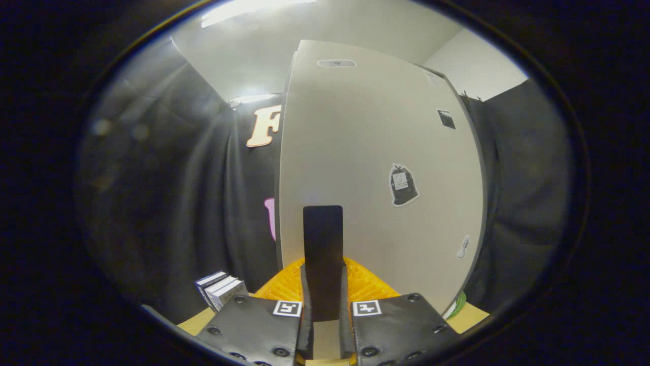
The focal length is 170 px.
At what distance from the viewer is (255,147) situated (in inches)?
29.75

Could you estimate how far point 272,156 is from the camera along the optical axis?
748 mm

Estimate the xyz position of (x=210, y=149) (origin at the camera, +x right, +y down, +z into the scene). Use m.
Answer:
(-0.591, -0.228, 0.655)

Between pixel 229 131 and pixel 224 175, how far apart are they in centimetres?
30.6

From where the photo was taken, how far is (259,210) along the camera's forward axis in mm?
712

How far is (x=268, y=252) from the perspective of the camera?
26.80 inches

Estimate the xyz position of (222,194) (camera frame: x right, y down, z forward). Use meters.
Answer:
(-0.547, 0.028, 0.724)

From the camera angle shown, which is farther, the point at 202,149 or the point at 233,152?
the point at 233,152

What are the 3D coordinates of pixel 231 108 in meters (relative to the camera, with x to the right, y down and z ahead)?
(-0.611, -0.582, 0.783)

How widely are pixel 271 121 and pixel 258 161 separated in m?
0.255

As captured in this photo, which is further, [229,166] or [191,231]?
[229,166]

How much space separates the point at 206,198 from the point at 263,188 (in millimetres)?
295

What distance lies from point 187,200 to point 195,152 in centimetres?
24.5

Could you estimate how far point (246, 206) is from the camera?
710 millimetres

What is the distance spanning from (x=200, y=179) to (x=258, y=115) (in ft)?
1.617

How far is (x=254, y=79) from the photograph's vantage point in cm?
136.9

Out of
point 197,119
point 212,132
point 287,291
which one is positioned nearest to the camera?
point 287,291

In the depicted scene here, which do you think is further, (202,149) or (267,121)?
(267,121)

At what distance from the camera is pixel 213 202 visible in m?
0.661

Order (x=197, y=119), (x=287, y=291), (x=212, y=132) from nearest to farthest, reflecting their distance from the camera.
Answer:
(x=287, y=291)
(x=197, y=119)
(x=212, y=132)

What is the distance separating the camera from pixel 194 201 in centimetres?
55.3

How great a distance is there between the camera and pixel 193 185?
556 millimetres

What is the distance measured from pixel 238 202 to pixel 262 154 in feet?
0.955
